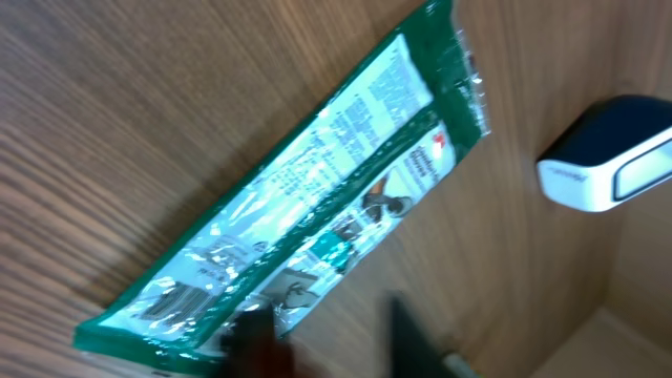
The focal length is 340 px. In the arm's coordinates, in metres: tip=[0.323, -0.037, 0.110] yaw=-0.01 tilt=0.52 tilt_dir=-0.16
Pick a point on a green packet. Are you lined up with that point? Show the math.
Green packet: pixel (274, 245)
Going straight down, the gripper lands at: (226, 150)
Gap right in the image ≈ 0.019 m
Gap up in the image ≈ -0.066 m
Image right, in the arm's axes = (cos(yaw), sin(yaw)) = (cos(-0.01), sin(-0.01)) = (1.000, -0.010)
Image up, in the arm's axes = (-sin(yaw), cos(yaw)) = (0.010, 1.000)
Move = gap right × image right + gap up × image up = 0.019 × (1.000, -0.010) + (-0.066) × (0.010, 1.000) = (0.018, -0.066) m
New position = tip + move = (0.323, -0.037) + (0.018, -0.066) = (0.341, -0.103) m
Distance to move = √(0.018² + (-0.066)²) = 0.068 m
Lined up (within 0.02 m)? 0.068 ≥ 0.02, so no
